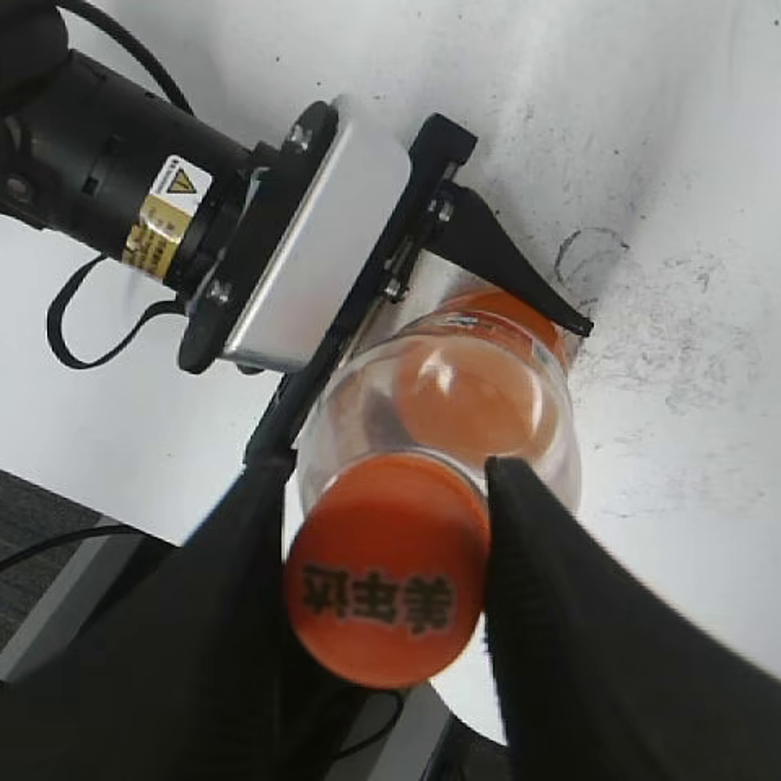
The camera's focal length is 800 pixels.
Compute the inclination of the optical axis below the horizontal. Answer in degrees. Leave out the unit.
73
